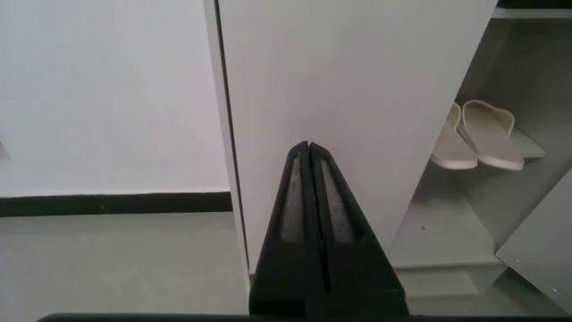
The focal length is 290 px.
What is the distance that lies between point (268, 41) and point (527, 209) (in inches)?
19.46

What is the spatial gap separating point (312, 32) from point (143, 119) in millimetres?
451

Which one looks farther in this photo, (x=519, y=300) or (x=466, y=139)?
(x=519, y=300)

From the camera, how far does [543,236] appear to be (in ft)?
1.441

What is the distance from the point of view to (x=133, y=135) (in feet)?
1.959

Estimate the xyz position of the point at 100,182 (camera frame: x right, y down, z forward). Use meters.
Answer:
(-0.423, 0.041, 0.671)

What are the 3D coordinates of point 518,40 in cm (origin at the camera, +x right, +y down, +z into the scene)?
(39.2, -20.6, 48.6)

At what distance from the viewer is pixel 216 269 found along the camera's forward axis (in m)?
0.632

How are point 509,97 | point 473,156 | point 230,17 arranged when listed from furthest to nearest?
1. point 509,97
2. point 473,156
3. point 230,17

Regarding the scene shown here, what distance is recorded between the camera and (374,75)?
266 millimetres

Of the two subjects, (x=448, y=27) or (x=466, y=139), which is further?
(x=466, y=139)

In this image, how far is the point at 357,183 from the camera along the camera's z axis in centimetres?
35.6

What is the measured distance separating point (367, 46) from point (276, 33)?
0.079 m

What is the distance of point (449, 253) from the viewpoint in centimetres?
53.1

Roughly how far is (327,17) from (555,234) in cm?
46.6

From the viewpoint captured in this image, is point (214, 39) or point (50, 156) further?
point (50, 156)

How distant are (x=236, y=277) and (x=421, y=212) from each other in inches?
16.06

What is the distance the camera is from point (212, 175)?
67.4cm

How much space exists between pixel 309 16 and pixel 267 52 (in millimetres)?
43

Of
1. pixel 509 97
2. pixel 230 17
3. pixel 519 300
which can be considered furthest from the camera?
pixel 519 300

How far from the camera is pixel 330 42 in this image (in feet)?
0.798

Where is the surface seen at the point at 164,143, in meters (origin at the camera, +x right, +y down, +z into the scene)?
(-0.250, -0.043, 0.612)

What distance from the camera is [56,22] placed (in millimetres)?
463
